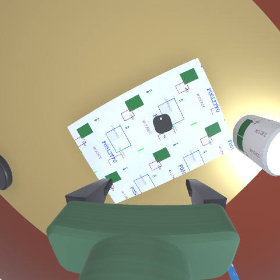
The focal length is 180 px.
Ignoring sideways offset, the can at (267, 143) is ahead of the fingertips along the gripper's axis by 1.4 in.
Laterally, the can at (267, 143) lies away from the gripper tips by 5.8 in to the right.
